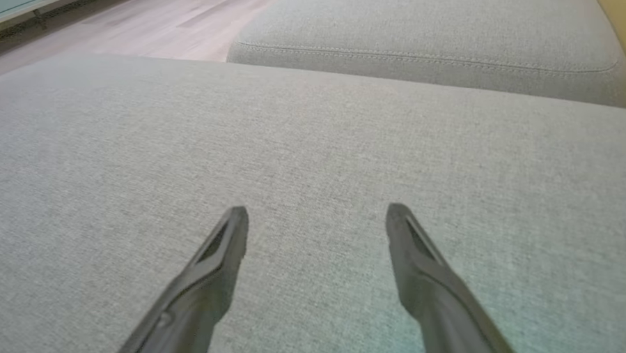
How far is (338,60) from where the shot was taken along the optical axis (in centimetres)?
46.6

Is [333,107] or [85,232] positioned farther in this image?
[333,107]

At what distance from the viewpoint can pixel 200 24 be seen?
5.681 ft

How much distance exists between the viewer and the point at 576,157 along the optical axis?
7.53 inches

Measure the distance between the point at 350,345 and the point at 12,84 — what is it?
1.523ft

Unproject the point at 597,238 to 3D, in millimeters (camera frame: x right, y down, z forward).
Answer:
(124, 27, 145)

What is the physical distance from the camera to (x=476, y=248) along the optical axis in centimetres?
14.6

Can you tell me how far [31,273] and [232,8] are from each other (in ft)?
6.601

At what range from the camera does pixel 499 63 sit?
0.400 m

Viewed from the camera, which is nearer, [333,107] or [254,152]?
[254,152]

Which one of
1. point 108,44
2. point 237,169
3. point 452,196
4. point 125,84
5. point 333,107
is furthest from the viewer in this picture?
point 108,44

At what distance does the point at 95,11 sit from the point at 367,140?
2606 mm

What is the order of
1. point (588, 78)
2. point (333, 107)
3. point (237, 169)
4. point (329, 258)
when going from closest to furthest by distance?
1. point (329, 258)
2. point (237, 169)
3. point (333, 107)
4. point (588, 78)

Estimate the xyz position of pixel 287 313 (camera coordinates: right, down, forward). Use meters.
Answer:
(-0.010, 0.054, 0.132)

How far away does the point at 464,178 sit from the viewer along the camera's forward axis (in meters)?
0.182

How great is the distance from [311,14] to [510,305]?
49.6 centimetres

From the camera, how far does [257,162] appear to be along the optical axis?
20.7cm

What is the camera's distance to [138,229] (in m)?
0.175

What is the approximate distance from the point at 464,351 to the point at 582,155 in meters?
0.186

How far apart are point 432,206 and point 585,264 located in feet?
0.214

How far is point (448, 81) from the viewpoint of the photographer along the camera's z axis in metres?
0.421

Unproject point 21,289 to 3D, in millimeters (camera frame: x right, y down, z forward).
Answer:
(-137, 53, 154)
